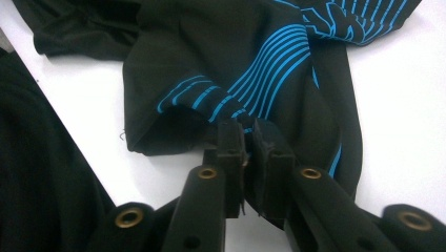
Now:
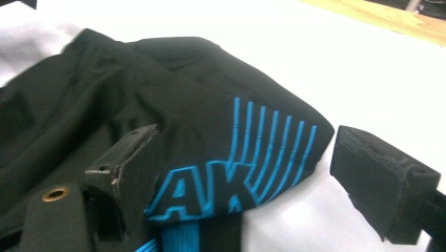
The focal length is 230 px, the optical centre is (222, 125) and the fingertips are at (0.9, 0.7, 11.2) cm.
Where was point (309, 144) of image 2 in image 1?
[403, 4]
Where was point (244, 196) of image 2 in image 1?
[355, 29]
